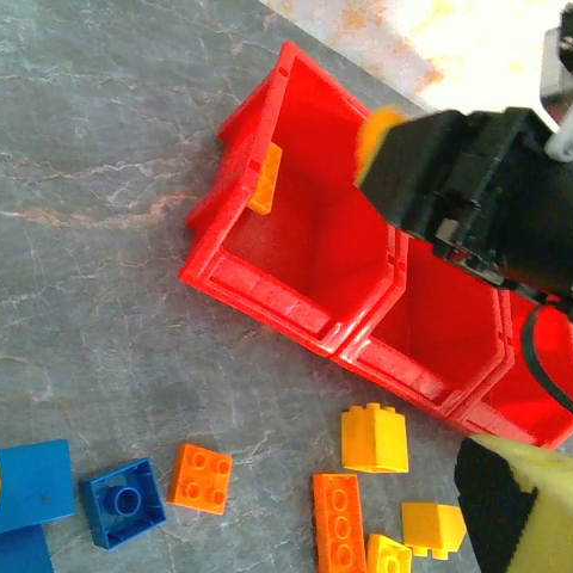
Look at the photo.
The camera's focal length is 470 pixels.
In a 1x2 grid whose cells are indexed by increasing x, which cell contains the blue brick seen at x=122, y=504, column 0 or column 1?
column 0
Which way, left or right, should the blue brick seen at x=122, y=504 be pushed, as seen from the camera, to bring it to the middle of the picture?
right
